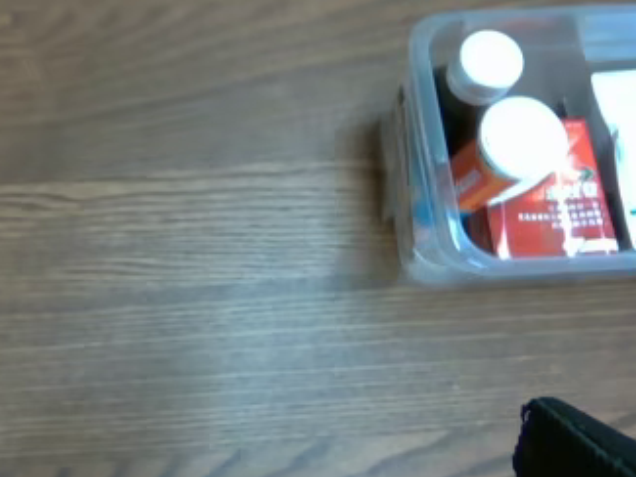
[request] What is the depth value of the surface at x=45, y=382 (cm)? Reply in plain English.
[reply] The surface at x=45, y=382 lies at roughly 33.5 centimeters from the camera.
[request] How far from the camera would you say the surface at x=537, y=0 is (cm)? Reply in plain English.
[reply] The picture puts the surface at x=537, y=0 at a depth of 46.1 centimeters.
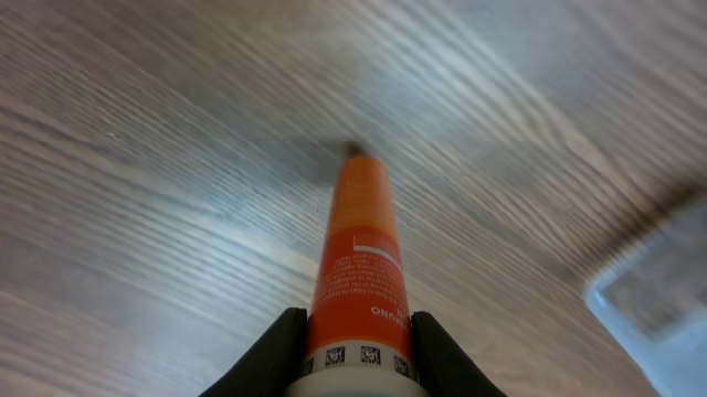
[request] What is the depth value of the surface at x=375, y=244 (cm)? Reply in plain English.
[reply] The surface at x=375, y=244 lies at roughly 10.7 centimeters from the camera.
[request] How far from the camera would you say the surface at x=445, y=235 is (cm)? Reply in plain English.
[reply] The picture puts the surface at x=445, y=235 at a depth of 23.0 centimeters.
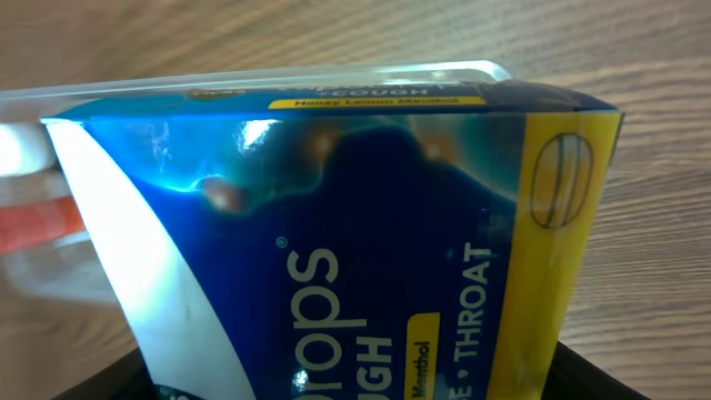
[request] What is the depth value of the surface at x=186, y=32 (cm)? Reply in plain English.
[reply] The surface at x=186, y=32 lies at roughly 29.0 centimeters from the camera.
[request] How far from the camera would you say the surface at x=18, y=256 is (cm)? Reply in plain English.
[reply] The picture puts the surface at x=18, y=256 at a depth of 37.3 centimeters.
